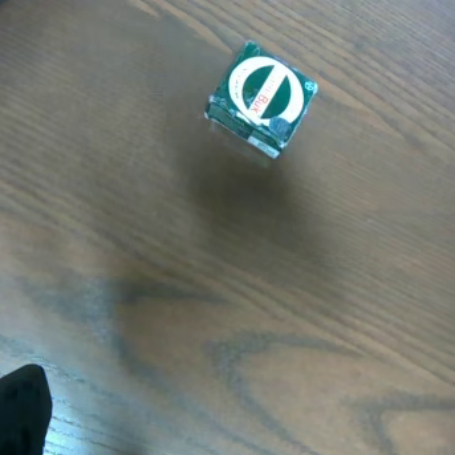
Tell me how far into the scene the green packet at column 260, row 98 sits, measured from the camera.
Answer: 11.8 inches.
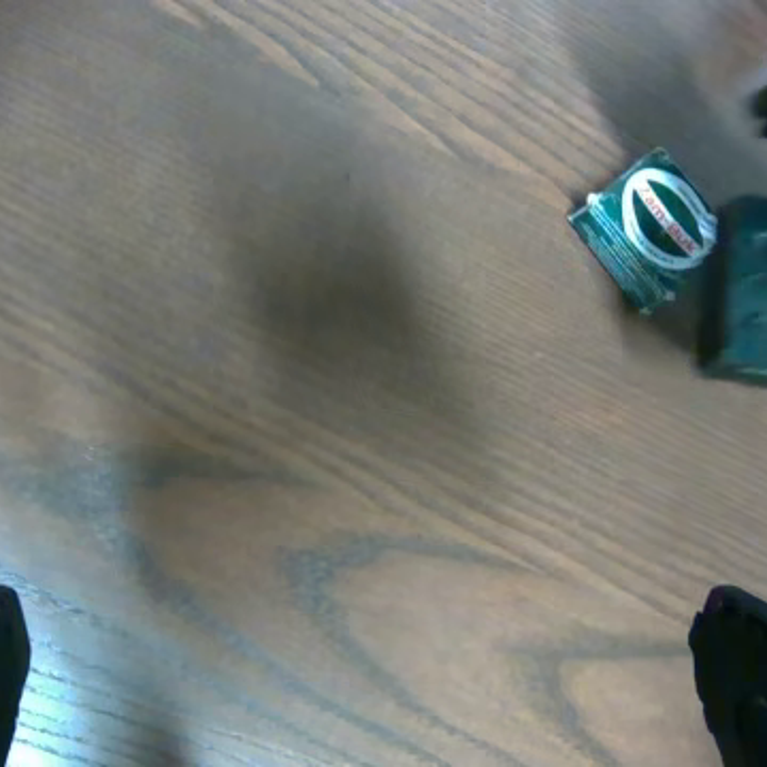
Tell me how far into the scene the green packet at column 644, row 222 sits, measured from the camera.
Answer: 13.3 inches.
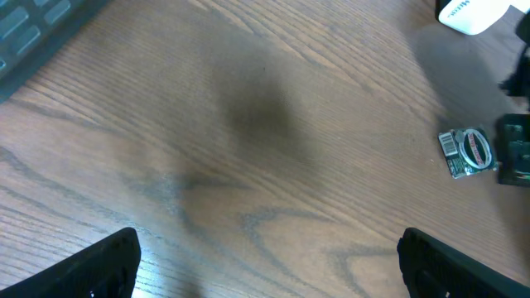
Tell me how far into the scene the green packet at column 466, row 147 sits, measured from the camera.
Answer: 14.4 inches.
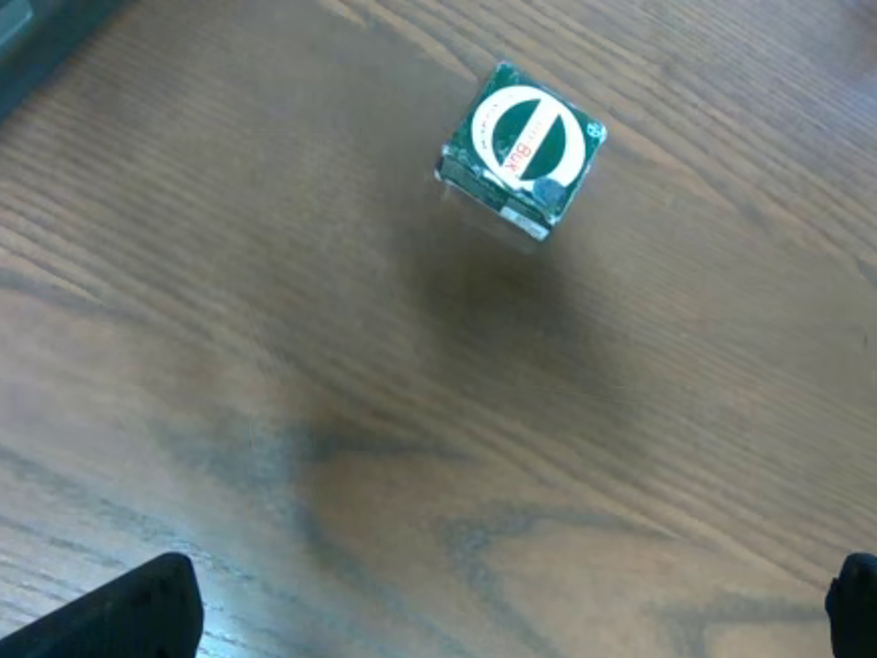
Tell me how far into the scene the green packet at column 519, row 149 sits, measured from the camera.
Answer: 11.8 inches.
